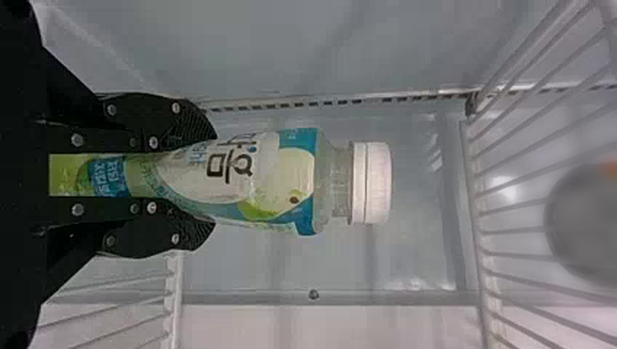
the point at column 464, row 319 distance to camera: 272 millimetres
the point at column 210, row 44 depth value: 219 millimetres
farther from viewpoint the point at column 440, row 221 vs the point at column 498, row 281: The point at column 440, row 221
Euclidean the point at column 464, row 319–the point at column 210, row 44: 302 millimetres
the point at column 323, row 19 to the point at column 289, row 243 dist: 211 millimetres
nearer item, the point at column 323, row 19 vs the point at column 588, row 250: The point at column 588, row 250
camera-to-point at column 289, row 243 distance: 321 millimetres
